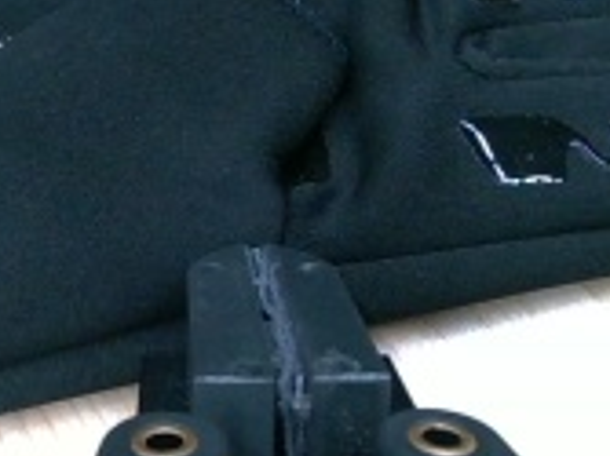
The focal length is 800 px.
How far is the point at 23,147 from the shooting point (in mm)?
124

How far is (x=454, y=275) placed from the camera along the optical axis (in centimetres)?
14.2

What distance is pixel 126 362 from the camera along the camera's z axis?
0.123 metres

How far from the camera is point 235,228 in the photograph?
12.5 centimetres
